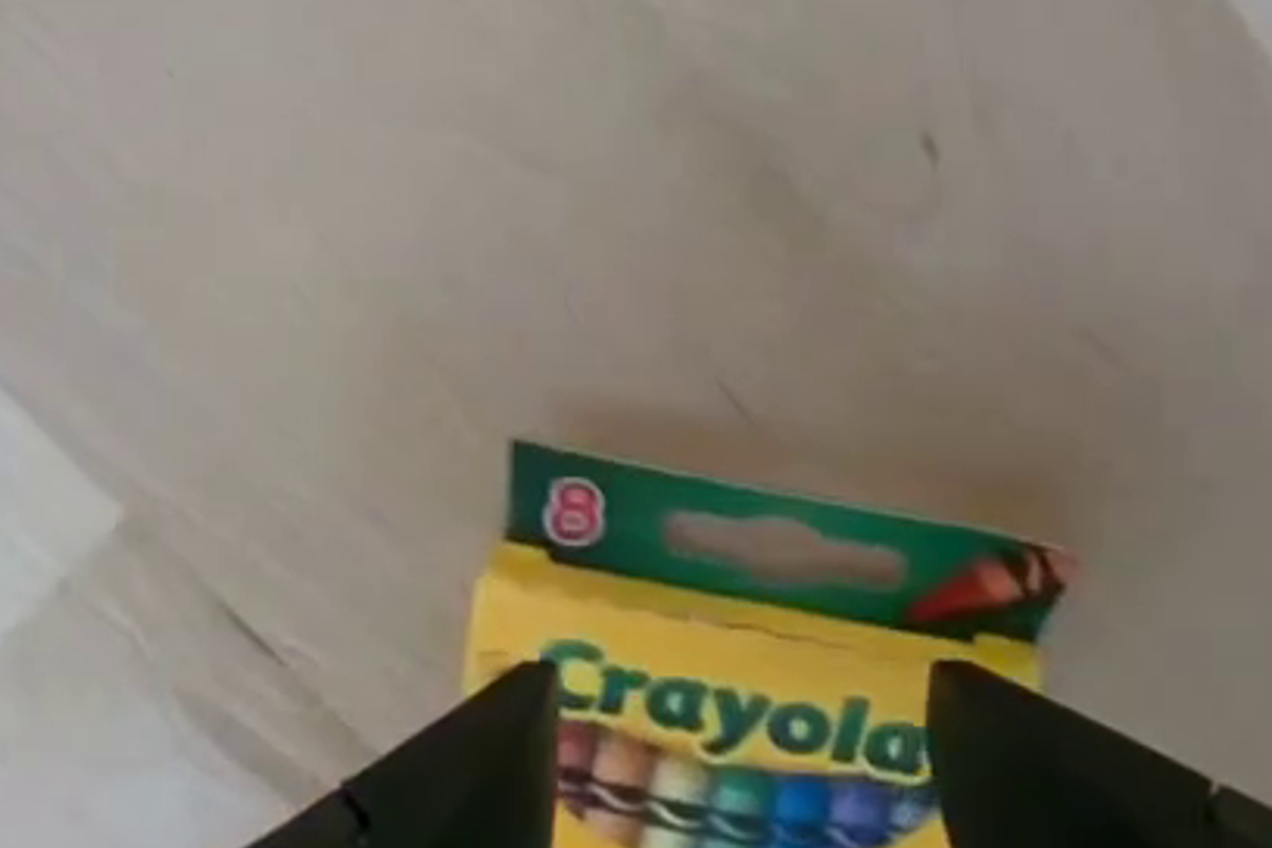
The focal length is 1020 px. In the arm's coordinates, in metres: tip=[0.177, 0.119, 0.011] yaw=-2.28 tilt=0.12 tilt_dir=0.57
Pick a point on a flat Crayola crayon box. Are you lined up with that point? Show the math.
Flat Crayola crayon box: pixel (712, 805)
Going straight down, the gripper lands at: (762, 657)
Error right in the picture ≈ -0.005 m
Error up in the picture ≈ -0.020 m
Picture right, in the arm's axes = (cos(yaw), sin(yaw)) = (cos(-2.28), sin(-2.28)) = (-0.651, -0.759)
Picture up, in the arm's axes = (-sin(yaw), cos(yaw)) = (0.759, -0.651)
Move = error right × picture right + error up × picture up = -0.005 × (-0.651, -0.759) + (-0.020) × (0.759, -0.651) = (-0.012, 0.017) m
New position = tip + move = (0.177, 0.119) + (-0.012, 0.017) = (0.165, 0.136) m
Length of the move = √((-0.012)² + 0.017²) = 0.021 m
Lined up (within 0.02 m)? 0.021 ≥ 0.02, so no
